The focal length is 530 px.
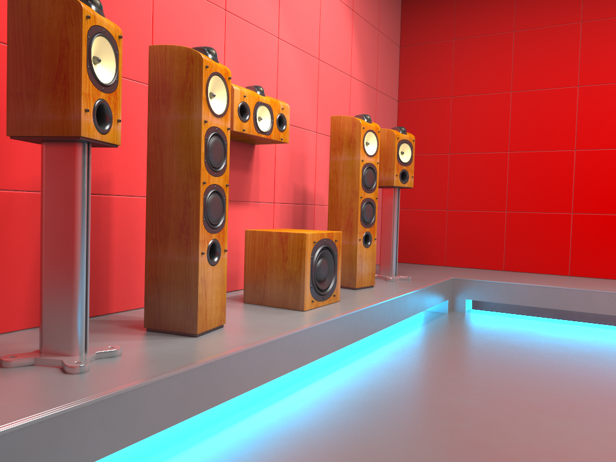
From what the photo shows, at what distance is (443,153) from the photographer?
4746 millimetres

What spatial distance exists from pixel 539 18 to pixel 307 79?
2.17m

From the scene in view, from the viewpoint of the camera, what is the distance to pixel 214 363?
1.63 meters

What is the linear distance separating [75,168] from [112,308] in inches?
36.2

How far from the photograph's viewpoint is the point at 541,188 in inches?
171

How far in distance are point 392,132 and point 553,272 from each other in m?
1.88

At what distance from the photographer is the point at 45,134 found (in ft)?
4.76

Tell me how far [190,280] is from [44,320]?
19.5 inches

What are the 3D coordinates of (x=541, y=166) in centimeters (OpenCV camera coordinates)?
(190, -52, 434)

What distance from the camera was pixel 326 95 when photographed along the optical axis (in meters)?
3.78

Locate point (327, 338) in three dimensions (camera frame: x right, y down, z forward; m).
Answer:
(0.08, 0.46, 2.26)

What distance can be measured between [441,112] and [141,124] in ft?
10.3

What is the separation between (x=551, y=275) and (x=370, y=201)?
1.99 metres

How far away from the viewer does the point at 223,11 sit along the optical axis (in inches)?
110

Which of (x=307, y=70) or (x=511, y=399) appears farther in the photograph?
(x=307, y=70)

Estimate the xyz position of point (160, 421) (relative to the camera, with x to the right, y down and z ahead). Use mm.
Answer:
(-400, 516, 1446)

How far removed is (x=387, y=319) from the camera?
284 centimetres

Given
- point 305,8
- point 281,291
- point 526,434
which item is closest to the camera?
point 526,434

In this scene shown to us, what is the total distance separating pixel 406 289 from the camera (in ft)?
10.7

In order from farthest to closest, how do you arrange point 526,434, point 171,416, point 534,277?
point 534,277
point 526,434
point 171,416

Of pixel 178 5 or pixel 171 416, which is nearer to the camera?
pixel 171 416

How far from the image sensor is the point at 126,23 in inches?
88.8

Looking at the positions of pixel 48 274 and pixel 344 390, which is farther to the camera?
pixel 344 390
